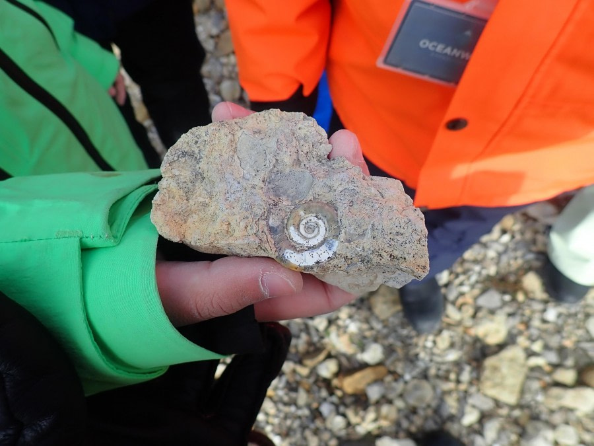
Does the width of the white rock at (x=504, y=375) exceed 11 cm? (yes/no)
no
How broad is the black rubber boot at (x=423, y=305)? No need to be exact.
about 9 cm
